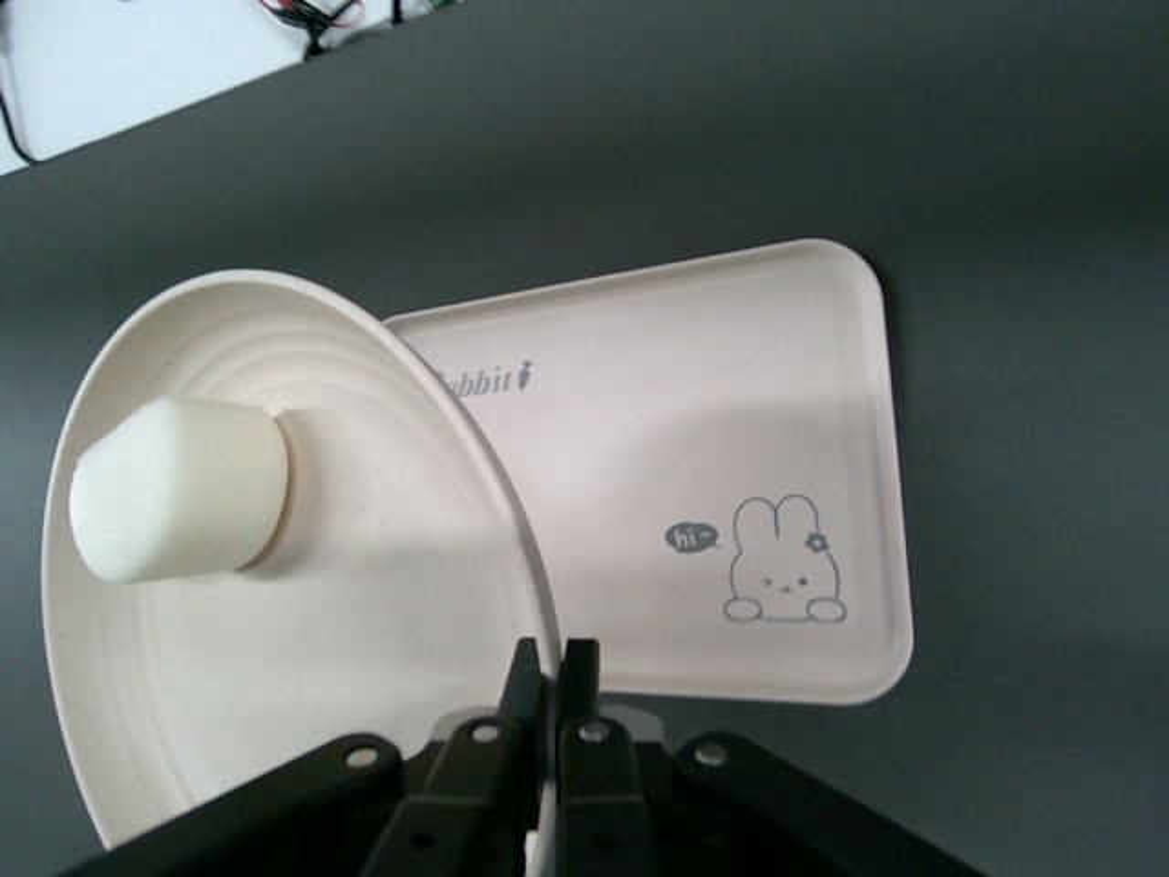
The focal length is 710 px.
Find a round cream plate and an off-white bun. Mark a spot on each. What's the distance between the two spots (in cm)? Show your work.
Round cream plate: at (274, 713), depth ≈ 20.1 cm
Off-white bun: at (178, 492), depth ≈ 17.5 cm
Gap in the image plane ≈ 6.6 cm
Depth gap = 20.1 - 17.5 = 2.6 cm
Distance = √(gap in the image plane² + depth gap²) = √(6.6² + 2.6²) = 7.1 cm
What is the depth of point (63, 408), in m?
0.573
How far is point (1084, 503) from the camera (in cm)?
30.4
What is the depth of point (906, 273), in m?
0.329
